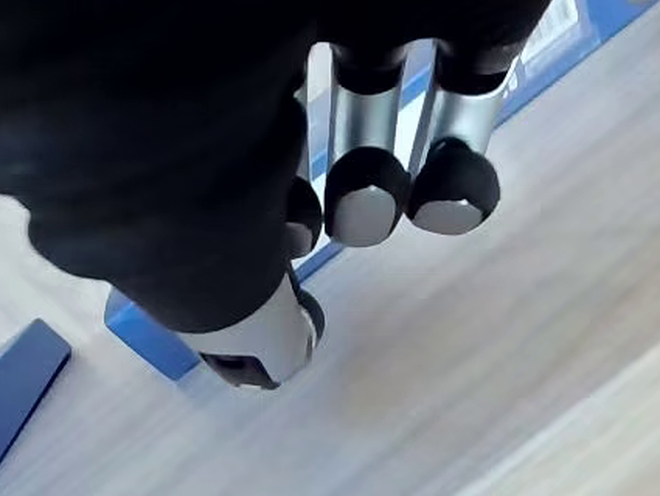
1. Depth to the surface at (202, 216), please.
60 millimeters
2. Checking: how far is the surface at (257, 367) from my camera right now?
90 millimeters
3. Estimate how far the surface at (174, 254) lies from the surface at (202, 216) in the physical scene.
7 millimeters
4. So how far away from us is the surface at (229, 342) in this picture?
81 millimeters
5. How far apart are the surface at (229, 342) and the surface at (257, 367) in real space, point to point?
12 millimeters
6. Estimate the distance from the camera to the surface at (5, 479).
225 millimeters
